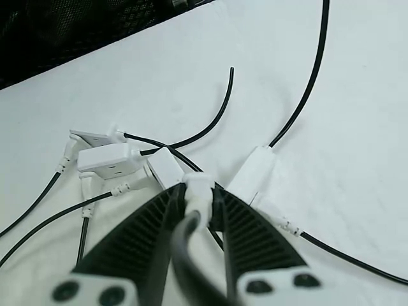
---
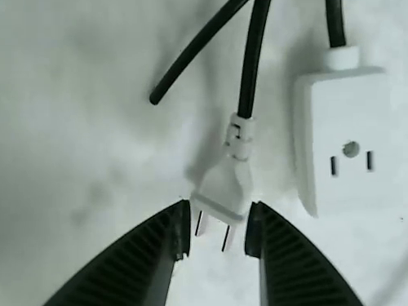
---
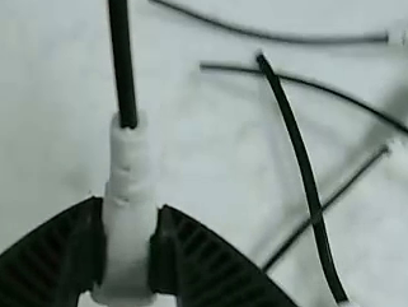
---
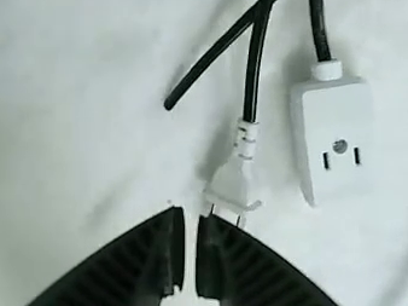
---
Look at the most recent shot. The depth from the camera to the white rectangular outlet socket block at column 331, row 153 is 20.7 centimetres.
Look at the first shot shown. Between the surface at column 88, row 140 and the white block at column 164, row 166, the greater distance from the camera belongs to the surface at column 88, row 140.
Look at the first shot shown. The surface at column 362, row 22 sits 28.1 centimetres from the camera.
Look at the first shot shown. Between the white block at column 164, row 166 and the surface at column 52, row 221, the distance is 12.8 centimetres.
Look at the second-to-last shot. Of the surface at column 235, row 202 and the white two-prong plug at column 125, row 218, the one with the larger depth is the surface at column 235, row 202.
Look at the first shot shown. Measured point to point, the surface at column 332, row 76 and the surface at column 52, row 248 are 28.9 centimetres apart.
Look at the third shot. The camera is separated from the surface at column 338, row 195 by 27.6 centimetres.
